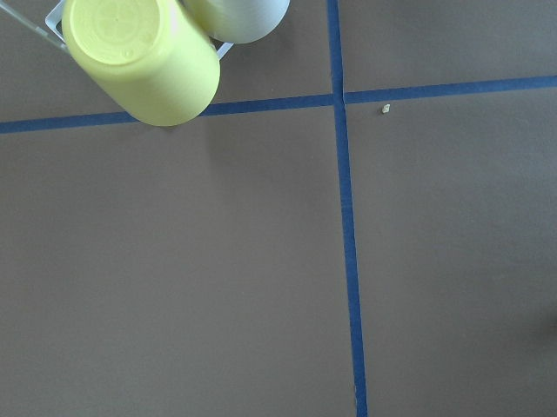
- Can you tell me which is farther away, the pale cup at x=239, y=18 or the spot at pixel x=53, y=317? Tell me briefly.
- The spot at pixel x=53, y=317 lies farther out.
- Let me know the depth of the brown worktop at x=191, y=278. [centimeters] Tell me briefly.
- It's about 35.4 cm away.
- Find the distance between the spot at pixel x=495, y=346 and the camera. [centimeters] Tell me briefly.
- Approximately 35.0 cm.
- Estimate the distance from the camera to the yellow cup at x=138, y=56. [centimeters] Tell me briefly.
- It's roughly 19.3 cm from the lens.
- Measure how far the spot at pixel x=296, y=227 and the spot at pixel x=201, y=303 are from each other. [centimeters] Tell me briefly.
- I get 10.7 cm.
